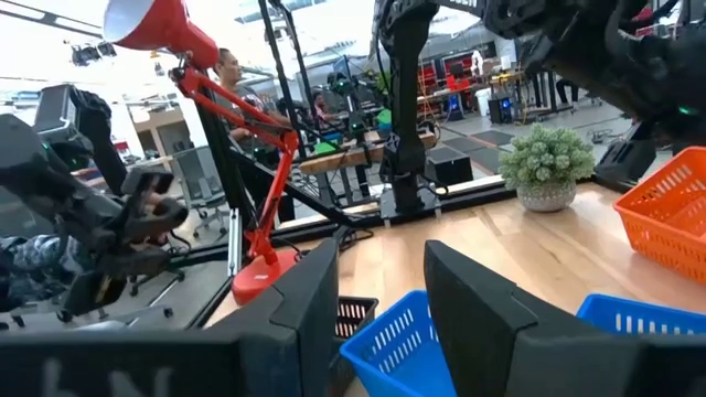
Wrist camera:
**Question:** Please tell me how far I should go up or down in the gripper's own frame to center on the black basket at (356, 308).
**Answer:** 206 mm down

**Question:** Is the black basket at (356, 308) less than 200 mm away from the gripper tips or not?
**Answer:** no

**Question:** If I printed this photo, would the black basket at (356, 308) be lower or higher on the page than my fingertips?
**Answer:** lower

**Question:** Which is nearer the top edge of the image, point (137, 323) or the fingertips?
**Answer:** the fingertips

